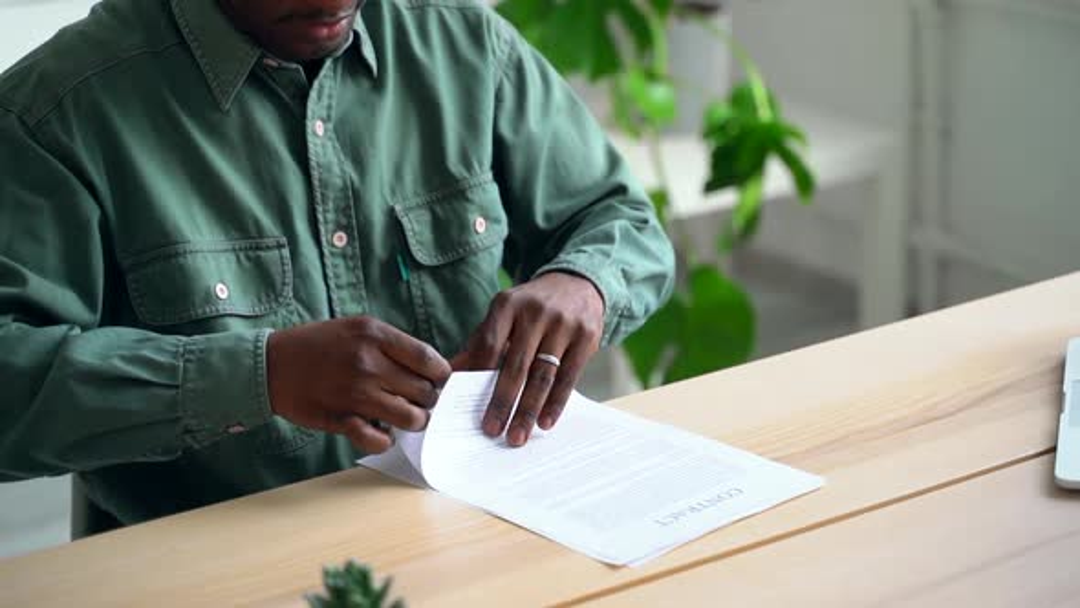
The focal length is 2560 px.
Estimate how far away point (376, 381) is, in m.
1.90
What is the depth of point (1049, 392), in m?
2.01
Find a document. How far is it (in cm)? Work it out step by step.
Position in the image: (590, 475)
Opposite edges: (363, 460), (820, 486)
Apparent size = √((820 − 363)² + (486 − 460)²) = 458 px
Physical size ≈ 34.0 cm
Distance = focal length × physical size / apparent size = 2560 × 34.0 / 458 = 190.0 cm
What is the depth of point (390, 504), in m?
1.88
